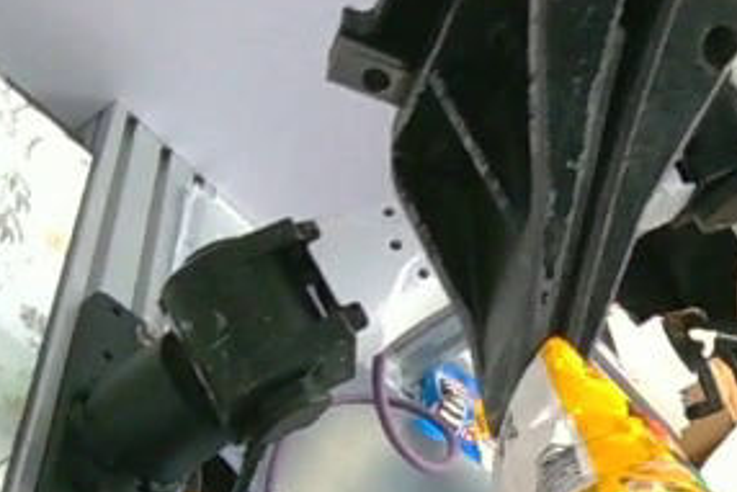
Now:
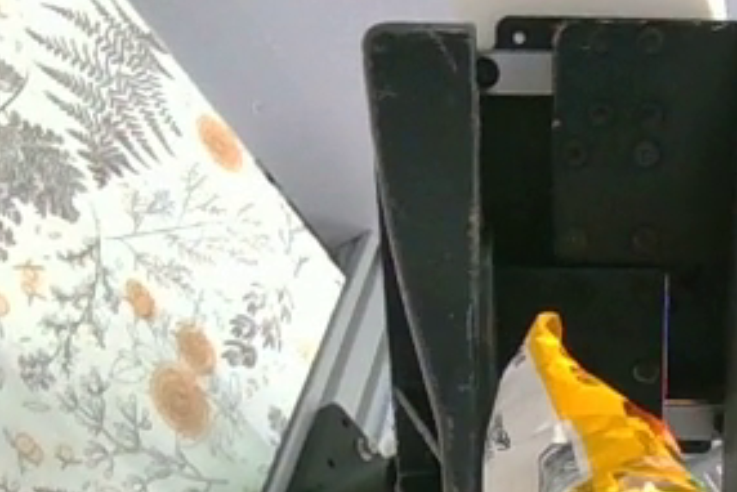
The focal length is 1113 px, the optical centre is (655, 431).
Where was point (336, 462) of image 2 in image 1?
[112, 353]
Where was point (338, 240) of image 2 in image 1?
[78, 116]
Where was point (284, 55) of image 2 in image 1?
out of view
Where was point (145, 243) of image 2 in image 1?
out of view
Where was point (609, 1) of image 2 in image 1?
out of view
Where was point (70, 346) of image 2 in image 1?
out of view
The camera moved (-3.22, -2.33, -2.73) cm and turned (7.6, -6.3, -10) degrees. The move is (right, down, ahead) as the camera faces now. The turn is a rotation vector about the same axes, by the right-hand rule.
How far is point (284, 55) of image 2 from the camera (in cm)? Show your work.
Match in image 1: out of view, so can't triangulate
Depth by eye ≈ 76.6 cm
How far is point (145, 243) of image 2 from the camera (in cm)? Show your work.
Match in image 1: out of view, so can't triangulate
Depth by eye ≈ 58.3 cm
